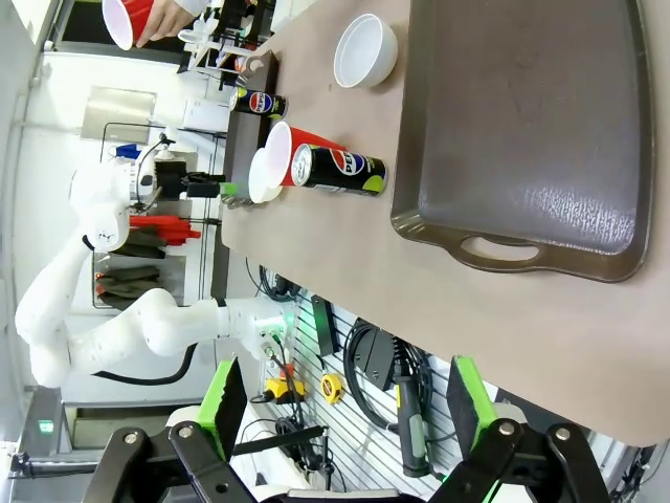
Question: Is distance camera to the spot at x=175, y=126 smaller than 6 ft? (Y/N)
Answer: N

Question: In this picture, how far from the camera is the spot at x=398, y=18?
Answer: 1.5 ft

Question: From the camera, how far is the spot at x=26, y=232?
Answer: 10.2 ft

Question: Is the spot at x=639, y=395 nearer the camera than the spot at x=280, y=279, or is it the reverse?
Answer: The spot at x=639, y=395

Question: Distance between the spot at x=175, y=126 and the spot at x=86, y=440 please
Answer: 13.8 ft

